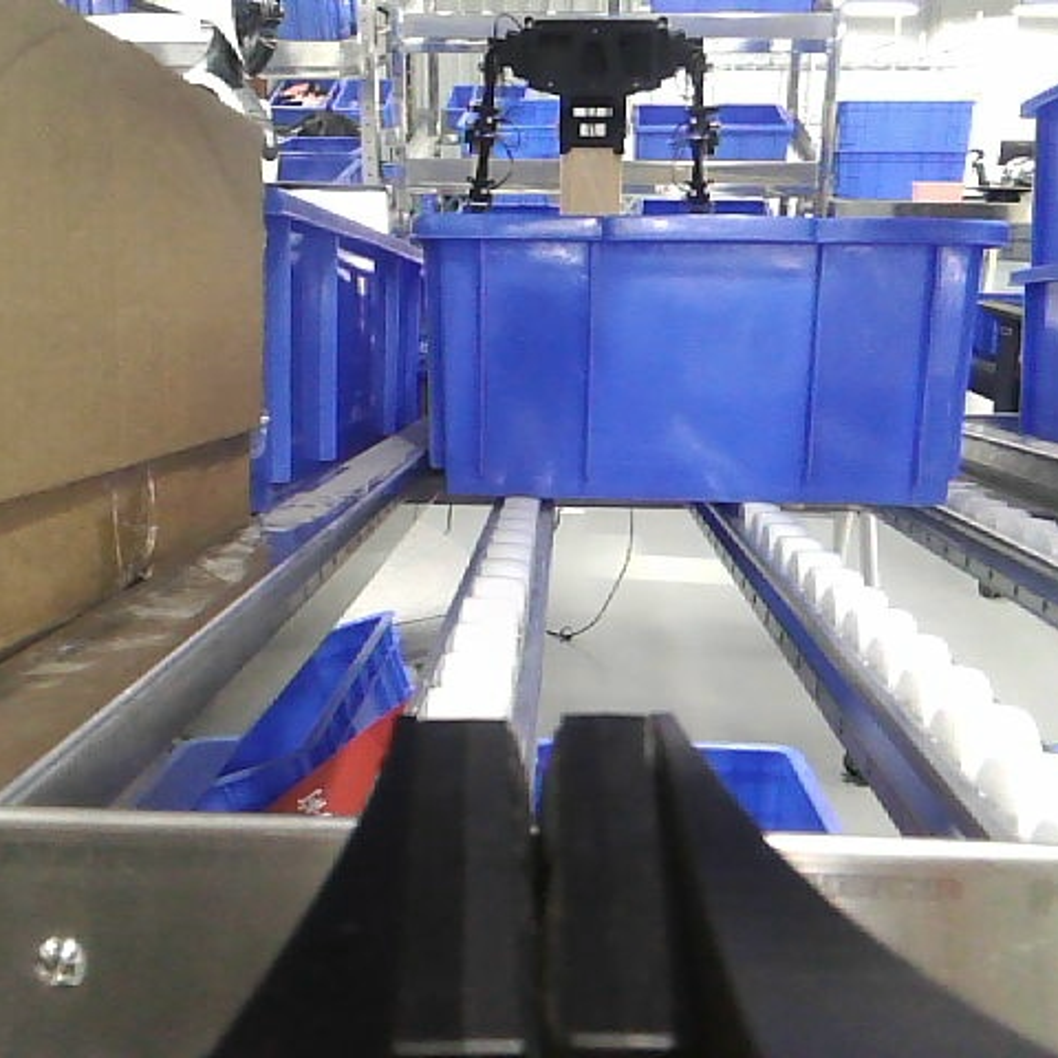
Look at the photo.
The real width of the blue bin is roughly 176mm.
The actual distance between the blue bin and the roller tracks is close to 296mm.
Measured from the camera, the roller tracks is 422mm away.
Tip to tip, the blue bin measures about 328mm.
